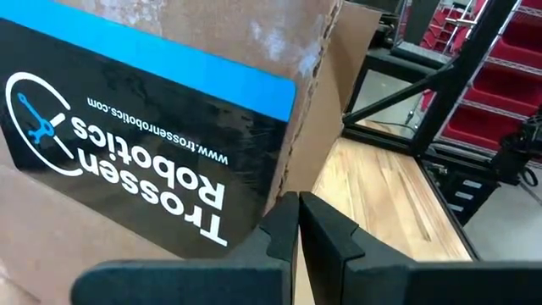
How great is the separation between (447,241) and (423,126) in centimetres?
31.9

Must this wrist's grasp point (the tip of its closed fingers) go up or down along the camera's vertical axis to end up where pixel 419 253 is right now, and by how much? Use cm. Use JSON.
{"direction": "down", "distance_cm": 13.3}

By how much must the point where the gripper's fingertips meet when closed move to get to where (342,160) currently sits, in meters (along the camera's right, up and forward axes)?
(0.144, 0.006, 0.501)

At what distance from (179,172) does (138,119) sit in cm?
2.7

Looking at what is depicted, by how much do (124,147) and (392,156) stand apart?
26.55 inches

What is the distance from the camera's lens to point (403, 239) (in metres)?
0.44

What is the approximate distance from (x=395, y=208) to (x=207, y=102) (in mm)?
489

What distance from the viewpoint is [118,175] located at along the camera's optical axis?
5.15 inches

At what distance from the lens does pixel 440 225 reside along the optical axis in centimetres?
49.1

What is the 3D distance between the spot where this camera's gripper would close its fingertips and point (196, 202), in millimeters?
44

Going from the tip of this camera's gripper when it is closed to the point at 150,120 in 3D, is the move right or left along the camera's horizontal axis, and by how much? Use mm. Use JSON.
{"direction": "left", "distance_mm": 59}

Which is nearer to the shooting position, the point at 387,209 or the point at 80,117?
the point at 80,117

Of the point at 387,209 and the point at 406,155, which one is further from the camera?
the point at 406,155

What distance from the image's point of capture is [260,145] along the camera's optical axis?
3.90 inches

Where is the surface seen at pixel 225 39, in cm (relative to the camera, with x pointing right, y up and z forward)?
(-1.6, 3.9, 9.3)

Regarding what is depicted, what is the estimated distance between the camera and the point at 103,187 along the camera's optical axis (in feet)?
0.45

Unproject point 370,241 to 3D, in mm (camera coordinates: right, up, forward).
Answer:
(23, -21, 66)

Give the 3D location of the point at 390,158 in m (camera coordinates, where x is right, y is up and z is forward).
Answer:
(0.290, -0.008, 0.675)

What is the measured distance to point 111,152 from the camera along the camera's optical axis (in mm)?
125

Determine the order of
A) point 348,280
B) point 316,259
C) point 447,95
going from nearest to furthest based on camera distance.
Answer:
point 348,280 < point 316,259 < point 447,95

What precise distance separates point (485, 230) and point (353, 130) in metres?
1.70

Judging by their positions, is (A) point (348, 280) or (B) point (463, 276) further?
(A) point (348, 280)

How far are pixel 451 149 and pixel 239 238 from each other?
0.82 m

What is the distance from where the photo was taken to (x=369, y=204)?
0.50 meters

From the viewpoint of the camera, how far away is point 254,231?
0.07 meters

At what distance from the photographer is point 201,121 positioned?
10.2 centimetres

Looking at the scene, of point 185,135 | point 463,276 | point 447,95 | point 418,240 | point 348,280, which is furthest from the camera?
point 447,95
